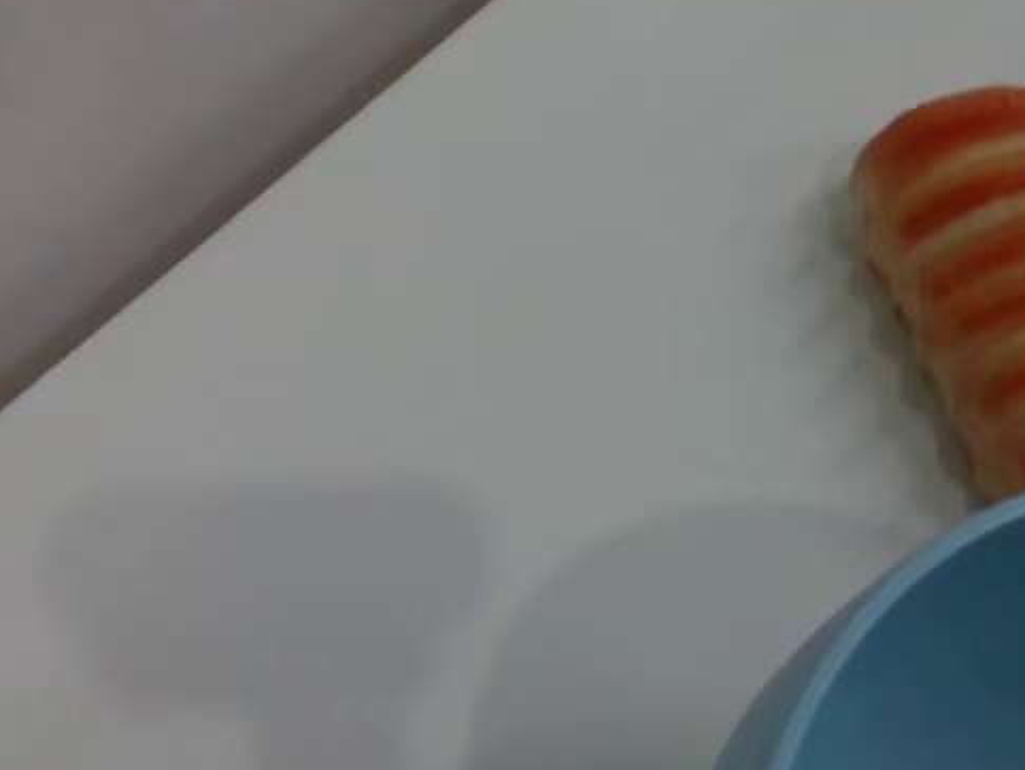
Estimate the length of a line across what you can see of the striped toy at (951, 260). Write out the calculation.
Physical size ≈ 8.0 cm
Edges: (951, 96), (951, 426)
Apparent size = 426 - 96 = 330 px
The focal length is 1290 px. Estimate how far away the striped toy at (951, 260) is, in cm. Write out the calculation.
Depth = focal length * physical size / apparent size = 1290 * 8.0 / 330 = 31.3 cm
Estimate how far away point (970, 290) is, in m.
0.30
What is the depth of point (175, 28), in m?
0.33
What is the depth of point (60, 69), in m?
0.31
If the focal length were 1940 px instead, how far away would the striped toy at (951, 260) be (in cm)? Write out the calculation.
Depth = focal length * physical size / apparent size = 1940 * 8.0 / 330 = 47.0 cm
